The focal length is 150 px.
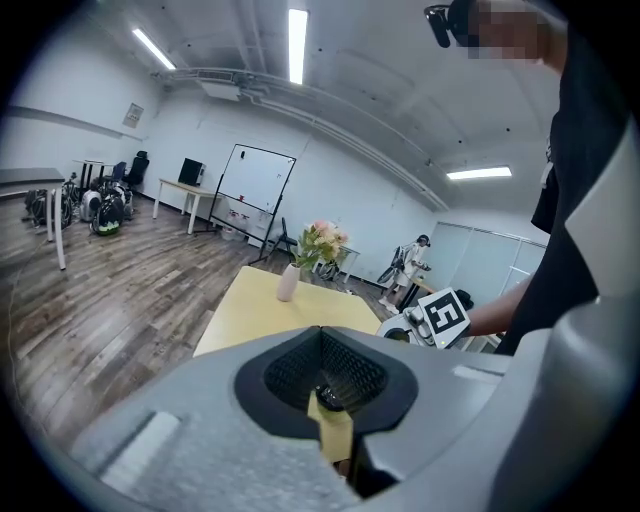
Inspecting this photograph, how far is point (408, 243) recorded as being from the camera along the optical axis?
375.6cm

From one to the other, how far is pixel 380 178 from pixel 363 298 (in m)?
2.88

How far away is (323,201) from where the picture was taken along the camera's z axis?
329.9 centimetres

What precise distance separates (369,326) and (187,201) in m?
4.35

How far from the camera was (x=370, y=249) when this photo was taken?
367.7 centimetres

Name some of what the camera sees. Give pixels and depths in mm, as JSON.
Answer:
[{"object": "vase", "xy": [287, 282], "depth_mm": 478}]

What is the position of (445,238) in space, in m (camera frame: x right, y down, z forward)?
(3.158, -0.370, 3.112)

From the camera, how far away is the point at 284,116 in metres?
2.73

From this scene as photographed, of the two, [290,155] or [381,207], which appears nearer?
[290,155]

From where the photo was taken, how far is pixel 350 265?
3394 millimetres

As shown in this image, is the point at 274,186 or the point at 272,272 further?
the point at 272,272

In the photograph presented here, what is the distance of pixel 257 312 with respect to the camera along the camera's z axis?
0.39 meters

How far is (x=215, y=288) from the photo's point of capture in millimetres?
1417

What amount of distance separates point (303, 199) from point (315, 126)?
5.160 feet

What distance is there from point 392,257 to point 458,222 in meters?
1.91

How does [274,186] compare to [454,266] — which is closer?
[274,186]

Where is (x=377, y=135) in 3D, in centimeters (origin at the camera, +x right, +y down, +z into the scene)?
(135.0, -272.0, 282.8)

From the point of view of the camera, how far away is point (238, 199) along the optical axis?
2.25 metres
